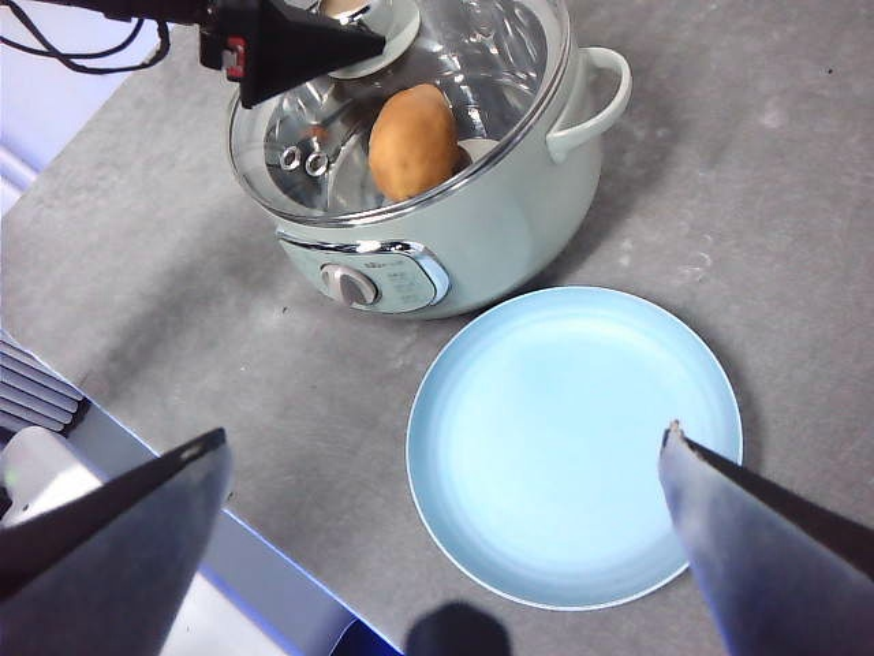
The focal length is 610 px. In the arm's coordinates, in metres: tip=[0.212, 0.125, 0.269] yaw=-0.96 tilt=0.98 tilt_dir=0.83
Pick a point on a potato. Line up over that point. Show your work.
Potato: pixel (414, 141)
Going straight down, the gripper lands at: (580, 620)
Gap right in the picture ≈ -0.071 m
Gap up in the picture ≈ 0.287 m
Picture right, in the arm's axes = (cos(yaw), sin(yaw)) = (cos(-0.96), sin(-0.96)) = (0.574, -0.819)
Picture up, in the arm's axes = (-sin(yaw), cos(yaw)) = (0.819, 0.574)
Move = gap right × picture right + gap up × picture up = -0.071 × (0.574, -0.819) + 0.287 × (0.819, 0.574) = (0.194, 0.223) m
Goal = tip + move = (0.212, 0.125) + (0.194, 0.223) = (0.406, 0.348) m
Length of the move = √(0.194² + 0.223²) = 0.296 m
Lined up to begin with (within 0.02 m)? 0.296 ≥ 0.02, so no
